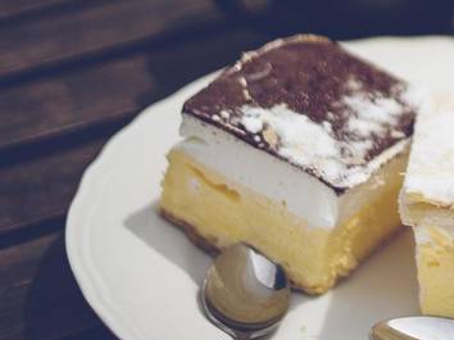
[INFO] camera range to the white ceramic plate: 53.8 centimetres
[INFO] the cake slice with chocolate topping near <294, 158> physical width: 8.3 centimetres
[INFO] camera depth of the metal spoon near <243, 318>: 51.5 centimetres
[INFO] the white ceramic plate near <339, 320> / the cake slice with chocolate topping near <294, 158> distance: 5.7 centimetres
